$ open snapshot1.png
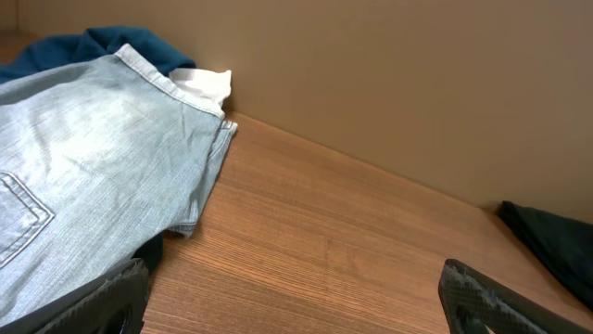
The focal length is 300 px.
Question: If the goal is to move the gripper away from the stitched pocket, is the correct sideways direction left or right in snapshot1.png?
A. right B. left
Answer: A. right

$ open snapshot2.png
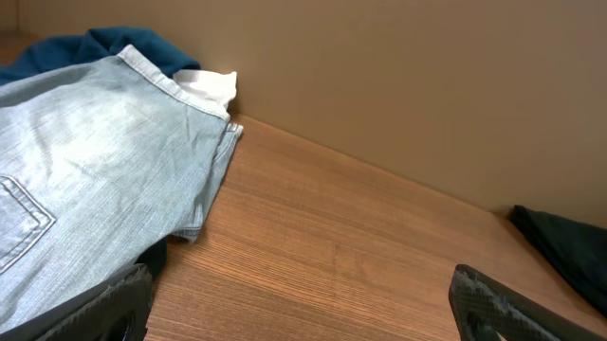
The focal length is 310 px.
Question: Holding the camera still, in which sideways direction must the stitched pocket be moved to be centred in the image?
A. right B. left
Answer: A. right

